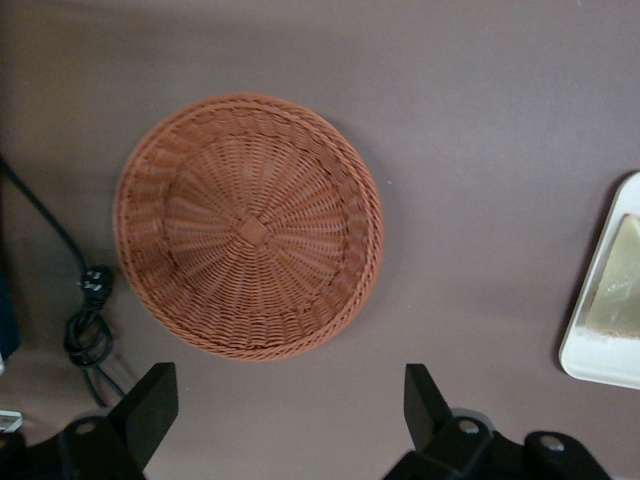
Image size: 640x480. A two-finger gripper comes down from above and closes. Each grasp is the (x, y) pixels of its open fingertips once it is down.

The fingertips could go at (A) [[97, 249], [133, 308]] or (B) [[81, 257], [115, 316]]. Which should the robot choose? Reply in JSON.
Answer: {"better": "B", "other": "slips"}

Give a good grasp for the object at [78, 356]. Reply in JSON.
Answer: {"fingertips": [[67, 309], [114, 316]]}

